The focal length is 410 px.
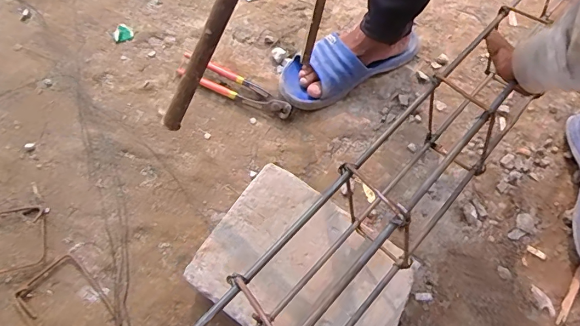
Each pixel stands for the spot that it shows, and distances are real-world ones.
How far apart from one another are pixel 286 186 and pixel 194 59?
0.716 ft

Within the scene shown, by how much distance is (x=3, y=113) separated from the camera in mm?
718

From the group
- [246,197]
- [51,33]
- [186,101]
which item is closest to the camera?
[186,101]

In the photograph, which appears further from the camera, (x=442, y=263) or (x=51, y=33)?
(x=51, y=33)

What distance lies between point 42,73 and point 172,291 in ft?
1.495

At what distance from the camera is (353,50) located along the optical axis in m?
0.696

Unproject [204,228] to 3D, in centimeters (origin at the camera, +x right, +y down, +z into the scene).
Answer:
(-13.2, 10.1, 65.7)

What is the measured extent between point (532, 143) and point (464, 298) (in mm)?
303

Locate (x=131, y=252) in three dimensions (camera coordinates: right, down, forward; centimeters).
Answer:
(-23.7, 13.3, 63.9)

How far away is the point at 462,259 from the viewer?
2.129 feet

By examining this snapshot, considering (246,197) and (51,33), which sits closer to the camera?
(246,197)

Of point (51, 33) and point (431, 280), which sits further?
point (51, 33)

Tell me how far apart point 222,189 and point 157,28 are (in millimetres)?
351

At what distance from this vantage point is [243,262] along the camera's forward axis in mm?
554

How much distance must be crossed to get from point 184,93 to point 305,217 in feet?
0.737

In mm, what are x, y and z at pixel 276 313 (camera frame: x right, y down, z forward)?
(-16, 174, 496)

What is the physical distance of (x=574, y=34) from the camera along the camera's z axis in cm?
40.3

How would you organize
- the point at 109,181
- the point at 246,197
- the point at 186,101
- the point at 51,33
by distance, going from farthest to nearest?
the point at 51,33 → the point at 109,181 → the point at 246,197 → the point at 186,101

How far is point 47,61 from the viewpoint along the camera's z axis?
2.471 feet

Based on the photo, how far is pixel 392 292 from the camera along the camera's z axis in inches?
21.57

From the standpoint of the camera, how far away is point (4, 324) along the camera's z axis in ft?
1.976

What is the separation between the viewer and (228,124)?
0.721 meters

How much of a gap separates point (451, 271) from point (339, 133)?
0.922 feet
